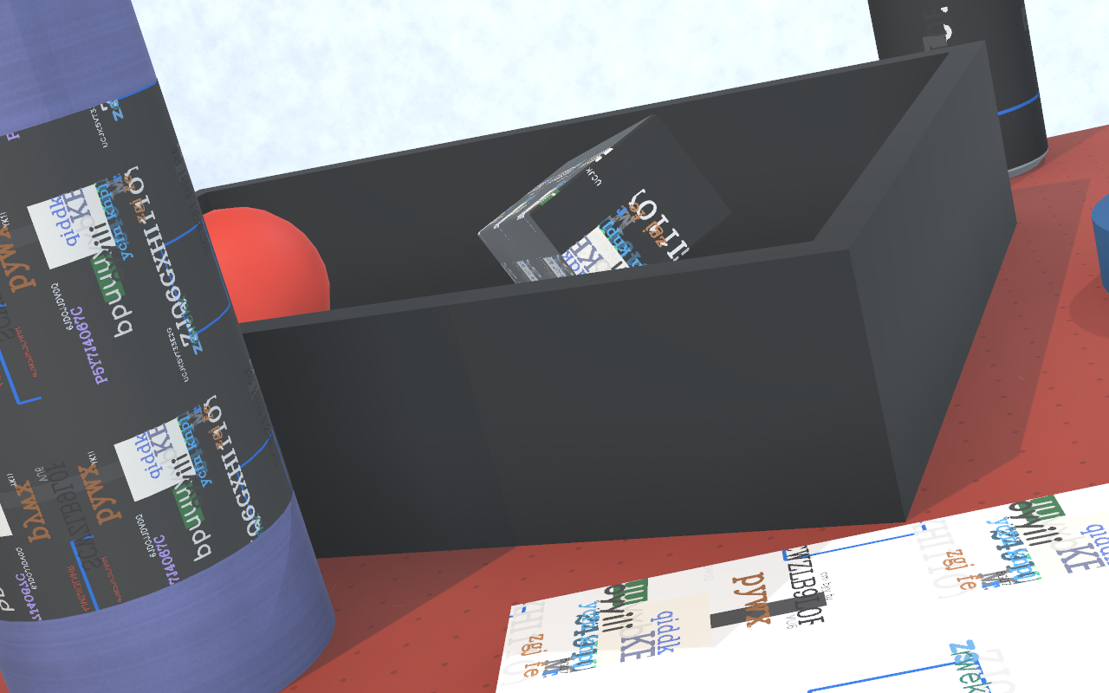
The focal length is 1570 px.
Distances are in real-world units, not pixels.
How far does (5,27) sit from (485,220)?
36.6cm

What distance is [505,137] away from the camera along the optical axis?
684 millimetres

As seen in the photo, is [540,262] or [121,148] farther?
[540,262]

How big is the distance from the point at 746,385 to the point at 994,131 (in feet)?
0.808

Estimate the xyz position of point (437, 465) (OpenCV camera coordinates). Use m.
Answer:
(-0.034, 0.035, 0.454)

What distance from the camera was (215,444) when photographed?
15.36 inches

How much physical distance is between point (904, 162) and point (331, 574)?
0.208 m

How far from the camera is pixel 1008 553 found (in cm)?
35.2

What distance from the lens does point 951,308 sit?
0.490 m

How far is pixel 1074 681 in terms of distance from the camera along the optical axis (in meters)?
0.298

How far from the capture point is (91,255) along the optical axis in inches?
14.36

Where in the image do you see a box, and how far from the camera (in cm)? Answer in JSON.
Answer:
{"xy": [609, 210], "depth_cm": 46.9}

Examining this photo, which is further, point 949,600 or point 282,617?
point 282,617

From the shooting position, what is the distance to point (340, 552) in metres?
0.479

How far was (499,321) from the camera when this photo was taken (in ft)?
1.405

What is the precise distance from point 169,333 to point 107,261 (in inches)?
0.94

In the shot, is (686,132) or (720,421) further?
(686,132)

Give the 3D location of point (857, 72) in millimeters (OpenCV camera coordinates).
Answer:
(119, -108, 618)
